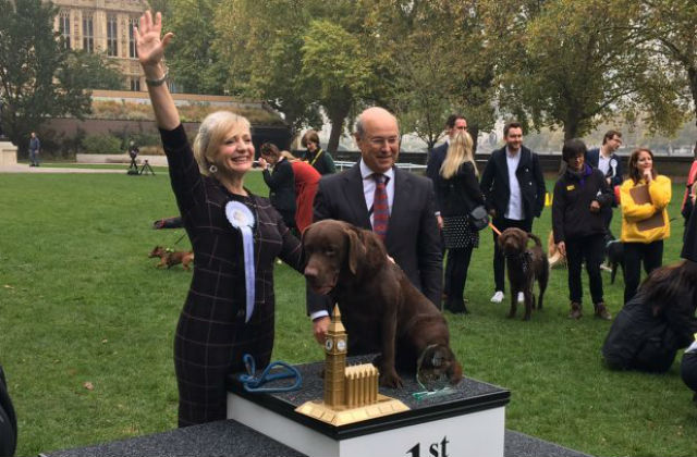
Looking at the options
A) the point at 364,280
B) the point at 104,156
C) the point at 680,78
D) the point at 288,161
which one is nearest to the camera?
the point at 364,280

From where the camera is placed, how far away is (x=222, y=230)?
3627 mm

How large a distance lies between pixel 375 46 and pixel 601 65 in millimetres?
14185

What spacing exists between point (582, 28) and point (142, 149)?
3894 centimetres

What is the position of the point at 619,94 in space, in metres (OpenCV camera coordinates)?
(12.82, -6.37, 38.62)

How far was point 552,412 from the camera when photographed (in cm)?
633

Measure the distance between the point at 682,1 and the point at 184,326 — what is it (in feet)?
95.8

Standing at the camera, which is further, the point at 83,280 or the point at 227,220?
the point at 83,280

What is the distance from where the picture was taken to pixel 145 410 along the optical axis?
630 centimetres

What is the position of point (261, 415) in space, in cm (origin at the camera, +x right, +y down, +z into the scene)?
(-35, 76, 333)

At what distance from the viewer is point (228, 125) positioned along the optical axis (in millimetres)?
3582

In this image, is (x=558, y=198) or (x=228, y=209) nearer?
(x=228, y=209)

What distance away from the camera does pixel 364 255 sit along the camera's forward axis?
312 cm

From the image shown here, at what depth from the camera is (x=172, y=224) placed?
39.5 ft

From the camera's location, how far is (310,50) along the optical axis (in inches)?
1877

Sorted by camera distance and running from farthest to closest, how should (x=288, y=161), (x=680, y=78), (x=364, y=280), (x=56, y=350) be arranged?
(x=680, y=78) → (x=288, y=161) → (x=56, y=350) → (x=364, y=280)

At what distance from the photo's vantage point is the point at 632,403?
6562 mm

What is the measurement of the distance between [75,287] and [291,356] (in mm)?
4618

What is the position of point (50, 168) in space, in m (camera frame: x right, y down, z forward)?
(-16.74, -3.40, 45.84)

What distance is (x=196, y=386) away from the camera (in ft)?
12.0

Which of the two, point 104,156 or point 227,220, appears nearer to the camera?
point 227,220

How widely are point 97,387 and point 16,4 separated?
65105 mm

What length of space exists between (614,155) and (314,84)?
42.9 m
